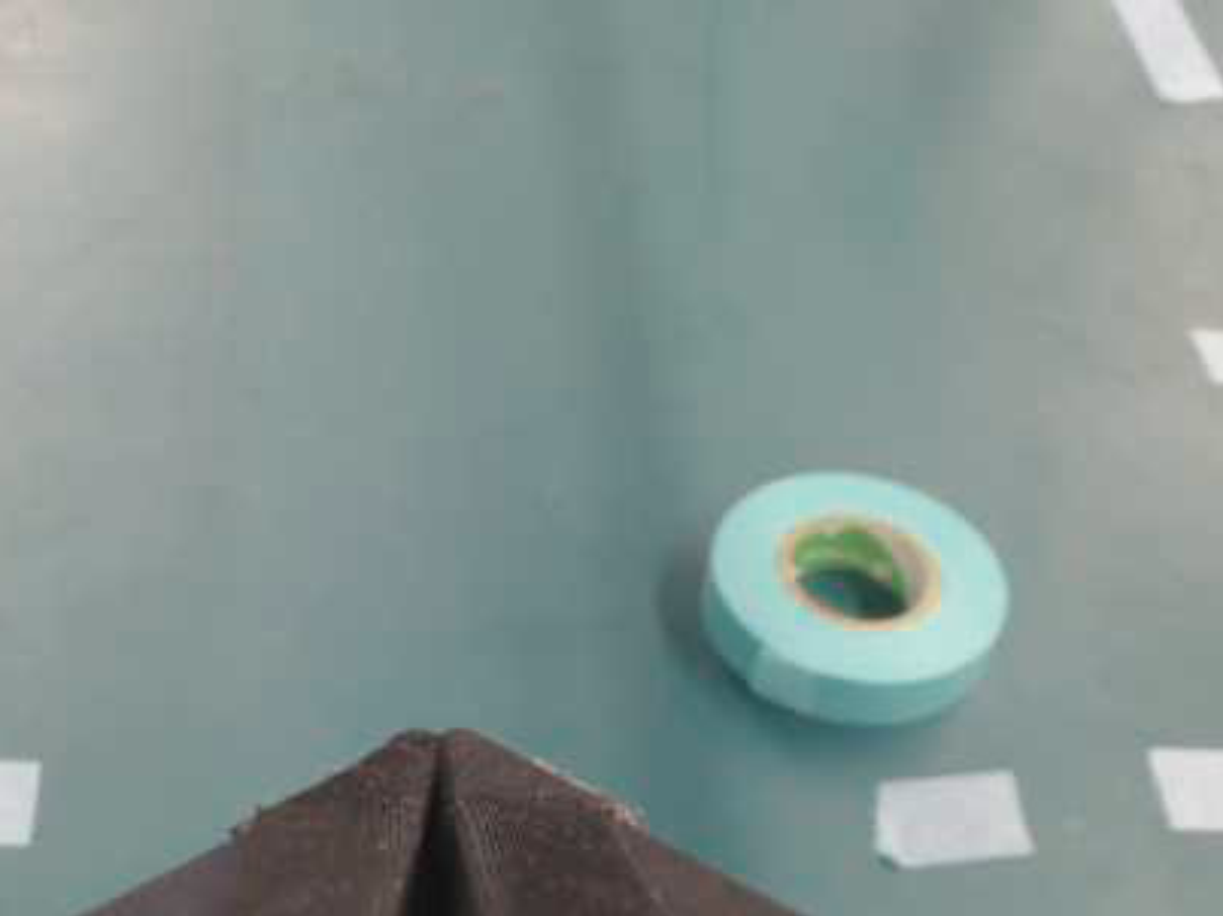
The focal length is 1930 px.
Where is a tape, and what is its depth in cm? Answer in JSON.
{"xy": [854, 599], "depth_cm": 36.9}
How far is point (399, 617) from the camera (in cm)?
36.1
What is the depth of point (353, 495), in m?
0.381
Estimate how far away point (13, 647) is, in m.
0.351
